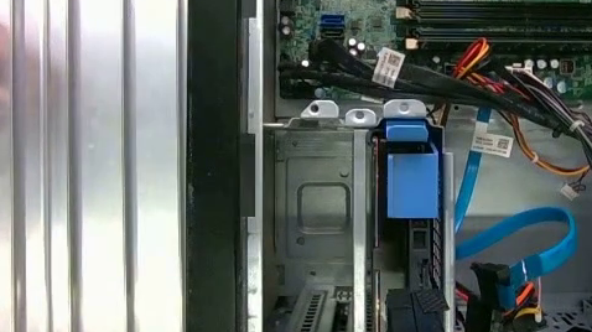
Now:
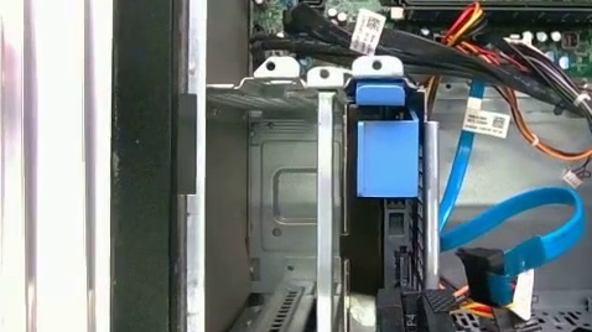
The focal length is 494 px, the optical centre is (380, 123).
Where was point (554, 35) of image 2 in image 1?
[552, 62]
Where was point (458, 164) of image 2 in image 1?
[467, 180]
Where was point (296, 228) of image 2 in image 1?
[318, 237]
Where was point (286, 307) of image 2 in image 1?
[313, 309]
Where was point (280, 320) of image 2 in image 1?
[309, 320]
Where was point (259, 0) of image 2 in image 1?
[286, 31]
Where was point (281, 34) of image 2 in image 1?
[306, 62]
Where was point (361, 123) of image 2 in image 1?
[390, 156]
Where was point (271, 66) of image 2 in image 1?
[315, 108]
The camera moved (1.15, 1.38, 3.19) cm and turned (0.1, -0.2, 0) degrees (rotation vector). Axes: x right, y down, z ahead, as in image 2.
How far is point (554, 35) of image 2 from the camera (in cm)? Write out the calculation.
Same point in image 1: (552, 62)
Lens distortion: small
With the camera's turn undone = (552, 62) rotated by (-0.1, 0.2, 0) degrees = (554, 63)
Parallax in y = 63 - 35 = 28 px
Pixels from centre = 63 - 123 = -60 px
Depth = (focal length × move down - pixels from centre × move ahead) / parallax = (494 × 1.38 - (-60) × 3.19) / 28 = (681.72 - (-191.4)) / 28 = 873.12 / 28 = 31.2 cm
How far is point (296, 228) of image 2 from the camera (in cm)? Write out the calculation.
Same point in image 1: (318, 237)
Lens distortion: small
With the camera's turn undone = (318, 237) rotated by (-0.1, 0.2, 0) degrees = (320, 238)
Parallax in x = 320 - 296 = 24 px
Pixels from centre = 320 - 380 = -60 px
Depth = (focal length × move right - pixels from centre × move ahead) / parallax = (494 × 1.15 - (-60) × 3.19) / 24 = (568.1 - (-191.4)) / 24 = 759.5 / 24 = 31.6 cm
